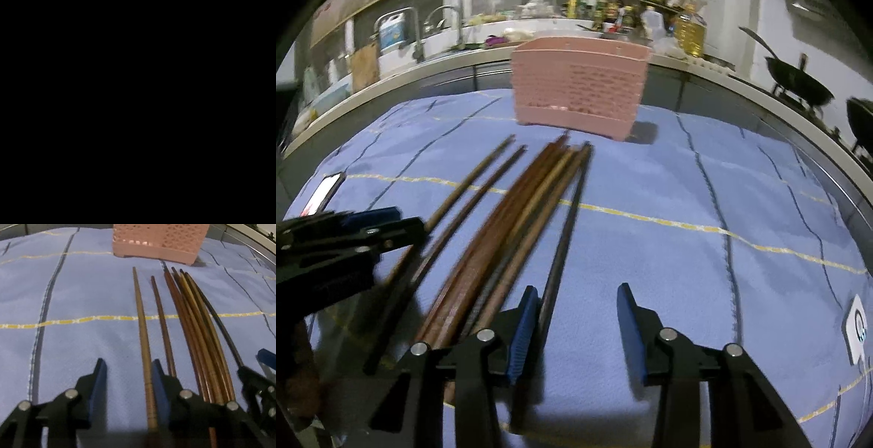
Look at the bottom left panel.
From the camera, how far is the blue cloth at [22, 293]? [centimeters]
That's 15.3 cm.

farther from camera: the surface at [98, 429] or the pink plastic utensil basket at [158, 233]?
The pink plastic utensil basket at [158, 233] is the farther one.

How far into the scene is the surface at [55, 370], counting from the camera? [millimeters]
Maybe 115 mm.

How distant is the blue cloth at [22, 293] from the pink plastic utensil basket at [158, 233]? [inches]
Somewhere around 8.5 in.

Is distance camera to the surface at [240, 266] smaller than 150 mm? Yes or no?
No.

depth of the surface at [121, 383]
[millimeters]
122 mm from the camera.

